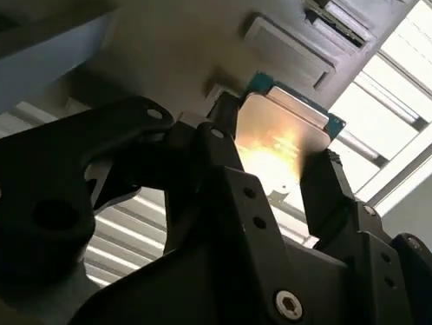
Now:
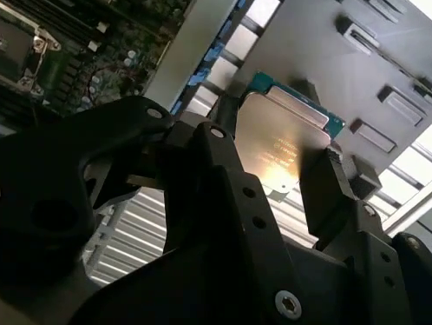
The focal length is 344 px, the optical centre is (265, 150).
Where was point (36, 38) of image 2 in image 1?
out of view
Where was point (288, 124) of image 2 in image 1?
moved
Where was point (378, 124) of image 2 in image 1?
hidden
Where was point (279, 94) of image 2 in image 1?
moved
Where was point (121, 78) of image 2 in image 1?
out of view
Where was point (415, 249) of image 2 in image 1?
on the gripper
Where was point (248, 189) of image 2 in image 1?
on the gripper
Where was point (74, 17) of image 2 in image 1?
out of view
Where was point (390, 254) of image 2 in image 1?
on the gripper
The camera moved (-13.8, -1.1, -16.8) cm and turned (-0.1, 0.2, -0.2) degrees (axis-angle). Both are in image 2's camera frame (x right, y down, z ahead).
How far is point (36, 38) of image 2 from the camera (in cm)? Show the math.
Same point in image 1: out of view, so can't triangulate
Depth ≈ 32.1 cm
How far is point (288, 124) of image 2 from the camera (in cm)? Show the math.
Same point in image 1: it moved, so can't triangulate
Depth ≈ 14.1 cm
